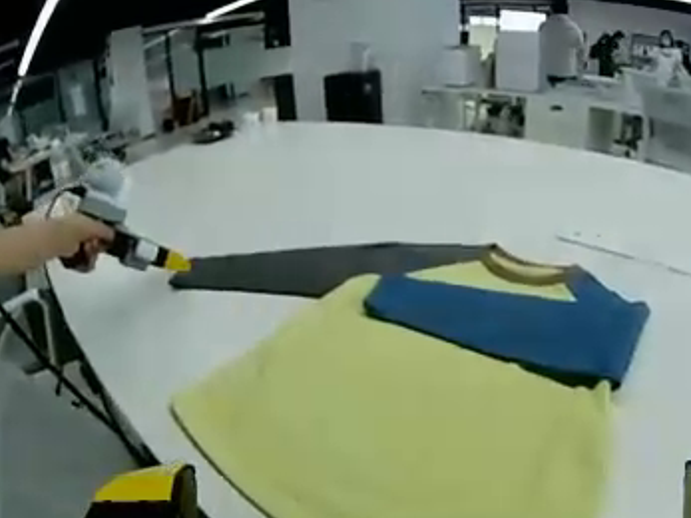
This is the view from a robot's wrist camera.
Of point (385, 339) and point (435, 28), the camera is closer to point (385, 339).
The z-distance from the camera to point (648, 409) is 10.9 inches.
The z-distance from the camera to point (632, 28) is 187.5 inches.
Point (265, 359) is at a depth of 16.5 inches.
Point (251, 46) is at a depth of 229.2 inches.
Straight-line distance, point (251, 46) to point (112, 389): 256.2 inches.
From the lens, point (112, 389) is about 16.0 inches away.
